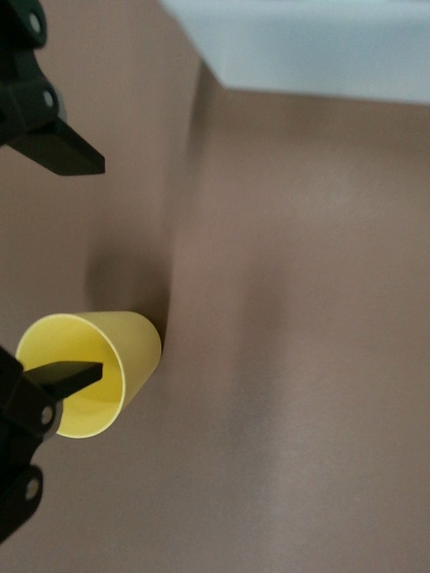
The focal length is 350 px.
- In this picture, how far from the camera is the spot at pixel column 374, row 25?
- roughly 22.7 cm
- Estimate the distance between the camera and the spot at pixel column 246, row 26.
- roughly 24.8 cm
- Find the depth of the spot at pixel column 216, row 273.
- roughly 26.7 cm
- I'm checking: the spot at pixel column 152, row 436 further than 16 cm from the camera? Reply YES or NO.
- YES
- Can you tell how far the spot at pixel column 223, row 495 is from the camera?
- roughly 28.0 cm
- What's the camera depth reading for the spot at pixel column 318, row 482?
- roughly 25.9 cm
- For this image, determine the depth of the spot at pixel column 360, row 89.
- roughly 23.2 cm
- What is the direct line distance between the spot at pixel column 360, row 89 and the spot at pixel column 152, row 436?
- roughly 30.4 cm
